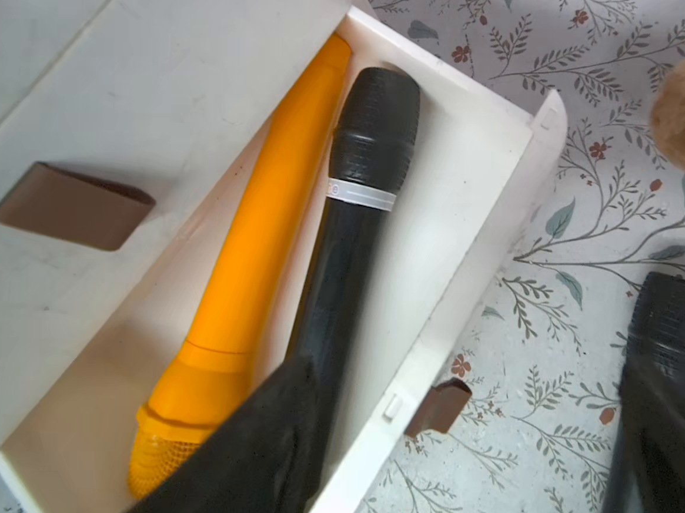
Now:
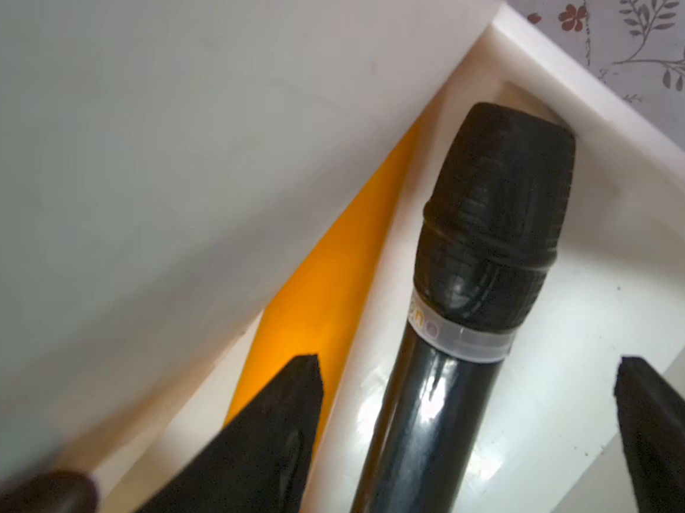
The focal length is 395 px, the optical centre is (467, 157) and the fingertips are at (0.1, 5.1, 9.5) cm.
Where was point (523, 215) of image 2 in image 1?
[385, 123]
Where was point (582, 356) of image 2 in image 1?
[450, 213]
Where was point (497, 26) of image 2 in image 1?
[349, 17]
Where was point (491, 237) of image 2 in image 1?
[367, 136]
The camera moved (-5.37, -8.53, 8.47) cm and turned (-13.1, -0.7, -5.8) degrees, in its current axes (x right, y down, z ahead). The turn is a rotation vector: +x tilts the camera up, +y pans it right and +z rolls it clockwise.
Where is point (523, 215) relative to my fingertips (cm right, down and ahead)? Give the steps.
In image 1: (385, 123)
Lens distortion: small
Corrected for the turn = (385, 123) rotated by (13.1, 0.7, 5.8) degrees = (395, 20)
Disparity in y = 20 - 215 = -195 px
Pixels from centre = 20 - 157 = -137 px
Depth = (focal length × move down - pixels from centre × move ahead) / disparity = (395 × (-8.53) - (-137) × 8.47) / (-195) = (-3369.35 - (-1160.39)) / (-195) = -2208.96 / (-195) = 11.3 cm
Right of the camera = (x - centre x) × depth / focal length = (523 - 467) × 11.3 / 395 = 1.6 cm
Down from the camera = (y - centre y) × depth / focal length = (215 - 157) × 11.3 / 395 = 1.7 cm
Offset = (right, down, depth) - fingertips = (1.6, 1.7, 11.3) - (0.1, 5.1, 9.5) = (1.5, -3.4, 1.8) cm
Is that point where the fingertips would close? no
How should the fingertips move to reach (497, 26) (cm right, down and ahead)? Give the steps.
In image 1: (349, 17)
Lens distortion: small, but non-square pixels can throw off triangulation
Estimated depth ≈ 9.3 cm
Right of the camera ≈ 0.7 cm
Down from the camera ≈ -2.9 cm
Offset = (right, down, depth) - fingertips = (0.7, -2.9, 9.3) - (0.1, 5.1, 9.5) = (0.6, -8.0, -0.2) cm
Is that point where the fingertips would close? no
